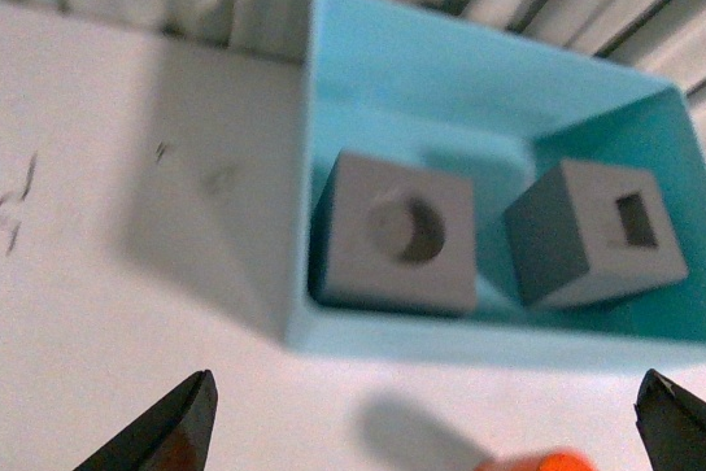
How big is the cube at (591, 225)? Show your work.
Physical span ≈ 10.7 cm
Edge pixels: (577, 159), (607, 299)
Apparent span = sqrt((607 - 577)^2 + (299 - 159)^2) = 143 px
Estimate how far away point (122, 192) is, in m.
0.351
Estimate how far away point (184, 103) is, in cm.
39.4
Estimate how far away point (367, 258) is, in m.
0.292
